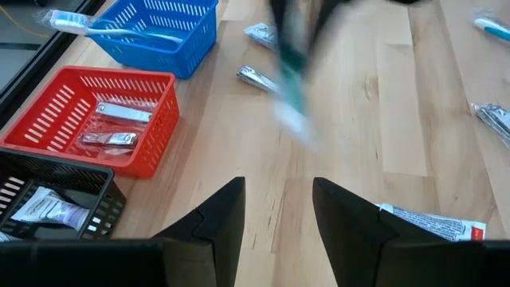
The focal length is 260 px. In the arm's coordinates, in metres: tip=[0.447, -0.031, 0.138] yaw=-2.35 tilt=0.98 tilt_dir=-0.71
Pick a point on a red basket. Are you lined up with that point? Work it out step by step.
Red basket: pixel (53, 120)
Going straight down, the gripper lands at: (285, 261)
Offset right in the picture ≈ -0.256 m
Offset up in the picture ≈ 0.146 m
Picture right, in the arm's axes = (cos(yaw), sin(yaw)) = (cos(-2.35), sin(-2.35)) = (-0.703, -0.711)
Picture up, in the arm's axes = (-sin(yaw), cos(yaw)) = (0.711, -0.703)
Move = offset right · picture right + offset up · picture up = -0.256 · (-0.703, -0.711) + 0.146 · (0.711, -0.703) = (0.284, 0.079) m
Target = tip + move = (0.447, -0.031) + (0.284, 0.079) = (0.731, 0.048) m
Length of the move = √(0.284² + 0.079²) = 0.295 m
Lined up (within 0.02 m)? 0.295 ≥ 0.02, so no
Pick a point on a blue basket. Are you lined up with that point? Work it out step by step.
Blue basket: pixel (181, 19)
Going straight down, the gripper lands at: (285, 261)
Offset right in the picture ≈ -0.134 m
Offset up in the picture ≈ 0.330 m
Picture right, in the arm's axes = (cos(yaw), sin(yaw)) = (cos(-2.35), sin(-2.35)) = (-0.703, -0.711)
Picture up, in the arm's axes = (-sin(yaw), cos(yaw)) = (0.711, -0.703)
Move = offset right · picture right + offset up · picture up = -0.134 · (-0.703, -0.711) + 0.330 · (0.711, -0.703) = (0.329, -0.137) m
Target = tip + move = (0.447, -0.031) + (0.329, -0.137) = (0.776, -0.168) m
Length of the move = √(0.329² + (-0.137)²) = 0.356 m
Lined up (within 0.02 m)? 0.356 ≥ 0.02, so no
